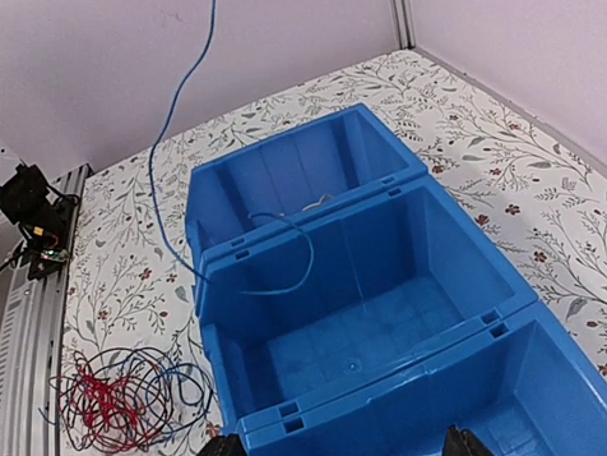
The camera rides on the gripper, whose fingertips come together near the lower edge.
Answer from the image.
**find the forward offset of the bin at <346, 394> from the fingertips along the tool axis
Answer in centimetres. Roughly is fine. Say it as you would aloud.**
Twelve centimetres

